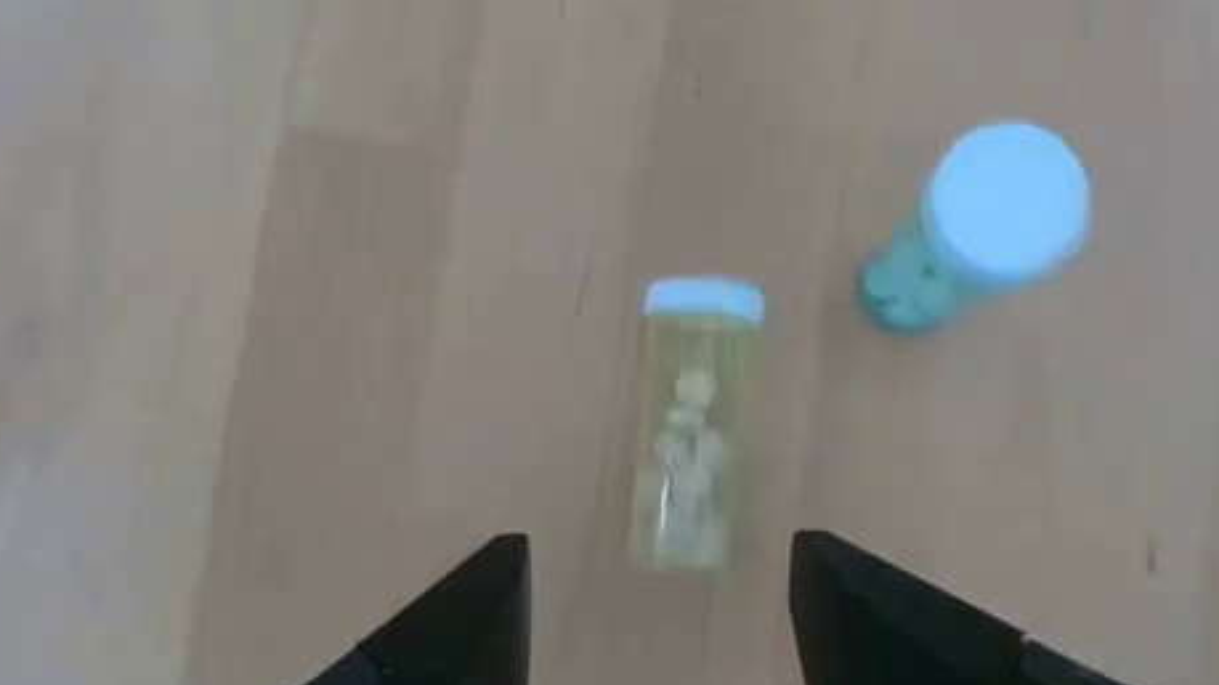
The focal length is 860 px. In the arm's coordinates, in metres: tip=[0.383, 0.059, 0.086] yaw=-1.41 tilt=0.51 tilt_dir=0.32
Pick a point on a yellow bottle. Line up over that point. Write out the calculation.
Yellow bottle: pixel (691, 455)
Going straight down, the gripper lands at: (676, 568)
Error right in the picture ≈ 0.004 m
Error up in the picture ≈ 0.027 m
Picture right, in the arm's axes = (cos(yaw), sin(yaw)) = (cos(-1.41), sin(-1.41)) = (0.160, -0.987)
Picture up, in the arm's axes = (-sin(yaw), cos(yaw)) = (0.987, 0.160)
Move = error right × picture right + error up × picture up = 0.004 × (0.160, -0.987) + 0.027 × (0.987, 0.160) = (0.027, 0.000) m
New position = tip + move = (0.383, 0.059) + (0.027, 0.000) = (0.410, 0.059) m
Distance to move = √(0.027² + 0.000²) = 0.027 m
Lined up already (within 0.02 m)? 0.027 ≥ 0.02, so no
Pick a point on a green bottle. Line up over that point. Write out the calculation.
Green bottle: pixel (973, 229)
Going straight down, the gripper lands at: (676, 568)
Error right in the picture ≈ 0.051 m
Error up in the picture ≈ 0.058 m
Picture right, in the arm's axes = (cos(yaw), sin(yaw)) = (cos(-1.41), sin(-1.41)) = (0.160, -0.987)
Picture up, in the arm's axes = (-sin(yaw), cos(yaw)) = (0.987, 0.160)
Move = error right × picture right + error up × picture up = 0.051 × (0.160, -0.987) + 0.058 × (0.987, 0.160) = (0.065, -0.041) m
New position = tip + move = (0.383, 0.059) + (0.065, -0.041) = (0.448, 0.018) m
Distance to move = √(0.065² + (-0.041)²) = 0.077 m
Lined up already (within 0.02 m)? 0.077 ≥ 0.02, so no
